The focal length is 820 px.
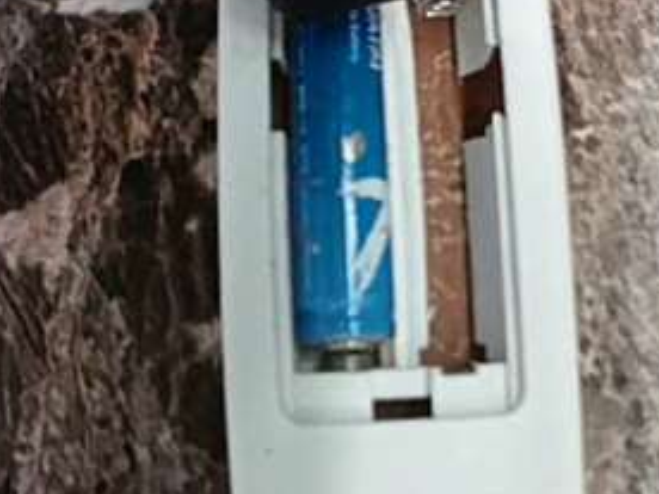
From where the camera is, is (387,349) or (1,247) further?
(1,247)

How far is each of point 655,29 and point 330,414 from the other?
64 millimetres

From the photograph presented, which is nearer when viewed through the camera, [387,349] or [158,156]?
[387,349]

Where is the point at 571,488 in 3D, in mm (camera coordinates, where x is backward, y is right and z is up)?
(-74, 23, -23)

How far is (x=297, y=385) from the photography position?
0.079 meters

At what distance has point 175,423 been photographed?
103 millimetres

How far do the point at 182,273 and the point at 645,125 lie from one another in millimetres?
62

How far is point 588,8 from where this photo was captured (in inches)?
3.93

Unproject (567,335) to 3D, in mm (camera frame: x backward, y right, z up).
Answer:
(-76, 23, -8)

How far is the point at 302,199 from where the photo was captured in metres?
0.082

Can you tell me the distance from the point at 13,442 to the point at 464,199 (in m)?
0.070

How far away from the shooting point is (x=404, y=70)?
0.083 metres

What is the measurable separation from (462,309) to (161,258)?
43 mm

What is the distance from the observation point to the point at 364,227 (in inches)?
3.19

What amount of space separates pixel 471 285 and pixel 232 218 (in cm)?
2.5

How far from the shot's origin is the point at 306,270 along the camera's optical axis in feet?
0.267

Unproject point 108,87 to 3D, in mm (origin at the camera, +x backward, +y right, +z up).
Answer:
(-109, -31, 22)

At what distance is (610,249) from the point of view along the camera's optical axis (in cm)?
9.6

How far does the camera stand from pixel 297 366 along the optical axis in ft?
0.263

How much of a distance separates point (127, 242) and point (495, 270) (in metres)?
0.051

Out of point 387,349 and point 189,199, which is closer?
point 387,349
